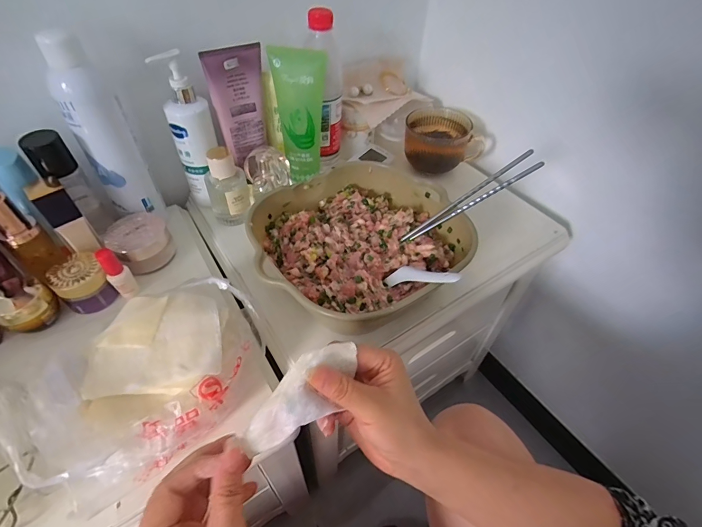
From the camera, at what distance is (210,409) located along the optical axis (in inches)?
12.38

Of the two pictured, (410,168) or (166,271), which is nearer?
(166,271)

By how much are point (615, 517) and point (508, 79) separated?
54.5 centimetres

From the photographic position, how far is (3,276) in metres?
0.393

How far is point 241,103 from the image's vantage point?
47.8 cm

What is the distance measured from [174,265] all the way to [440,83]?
0.543 m

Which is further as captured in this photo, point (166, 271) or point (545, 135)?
point (545, 135)

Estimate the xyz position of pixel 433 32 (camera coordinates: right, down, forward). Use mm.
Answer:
(141, -393, 629)

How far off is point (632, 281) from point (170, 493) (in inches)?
24.17

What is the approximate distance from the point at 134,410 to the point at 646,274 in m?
0.629

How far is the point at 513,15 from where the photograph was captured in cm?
50.2

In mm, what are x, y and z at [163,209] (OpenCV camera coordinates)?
(-256, -74, 504)

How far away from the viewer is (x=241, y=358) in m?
0.341

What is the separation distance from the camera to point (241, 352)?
347 millimetres

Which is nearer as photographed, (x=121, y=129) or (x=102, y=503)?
(x=102, y=503)

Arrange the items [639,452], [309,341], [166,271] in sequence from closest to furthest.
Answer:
[309,341], [166,271], [639,452]

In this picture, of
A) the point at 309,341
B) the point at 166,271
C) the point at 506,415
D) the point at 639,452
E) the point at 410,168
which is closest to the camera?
the point at 309,341

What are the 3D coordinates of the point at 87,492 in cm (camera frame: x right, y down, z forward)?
(-20.0, 17.3, 27.9)

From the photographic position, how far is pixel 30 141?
1.223ft

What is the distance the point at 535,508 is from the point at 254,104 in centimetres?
52.3

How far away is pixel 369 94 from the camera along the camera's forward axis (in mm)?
594

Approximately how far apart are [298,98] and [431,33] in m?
0.316

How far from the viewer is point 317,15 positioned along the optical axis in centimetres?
45.5
